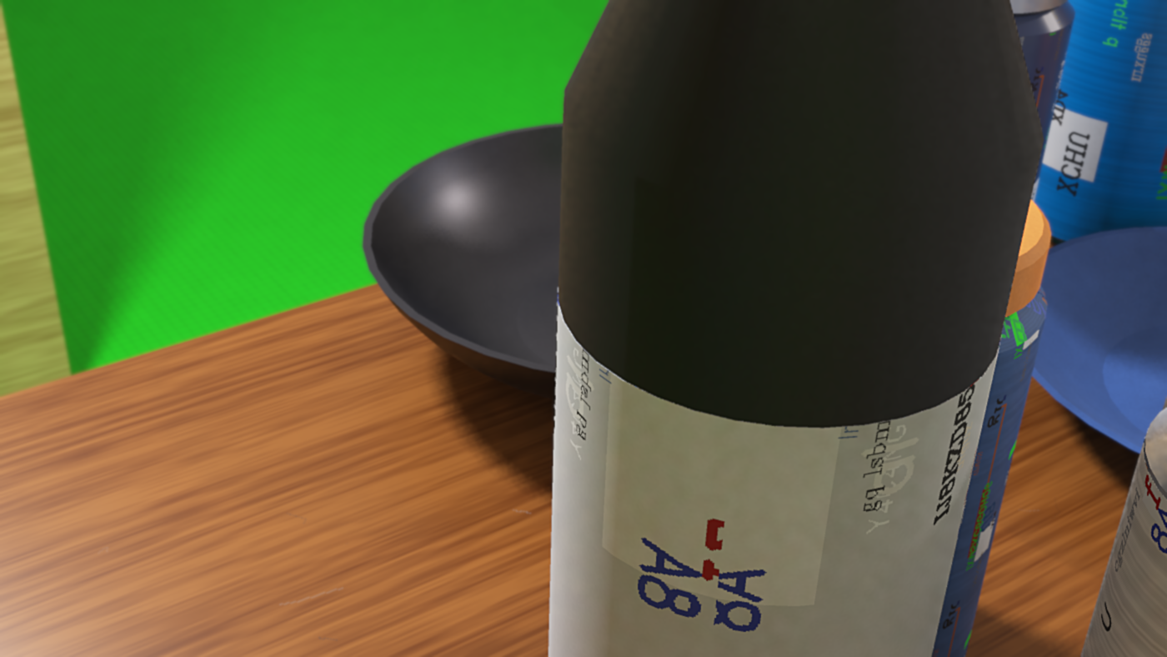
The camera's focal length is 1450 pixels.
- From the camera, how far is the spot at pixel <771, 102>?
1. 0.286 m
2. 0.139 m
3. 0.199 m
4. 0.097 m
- 3. 0.199 m
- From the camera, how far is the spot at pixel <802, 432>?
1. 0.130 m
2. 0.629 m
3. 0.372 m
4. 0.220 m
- 4. 0.220 m
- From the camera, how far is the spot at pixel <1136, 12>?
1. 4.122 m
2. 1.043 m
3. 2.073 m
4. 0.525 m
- 4. 0.525 m
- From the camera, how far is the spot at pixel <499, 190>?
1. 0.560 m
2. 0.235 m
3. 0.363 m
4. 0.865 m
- 1. 0.560 m
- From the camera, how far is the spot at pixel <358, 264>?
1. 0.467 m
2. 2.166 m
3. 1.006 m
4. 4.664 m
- 2. 2.166 m
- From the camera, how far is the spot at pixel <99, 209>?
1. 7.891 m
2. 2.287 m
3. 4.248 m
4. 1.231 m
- 2. 2.287 m
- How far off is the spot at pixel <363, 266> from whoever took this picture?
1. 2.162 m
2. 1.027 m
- 1. 2.162 m
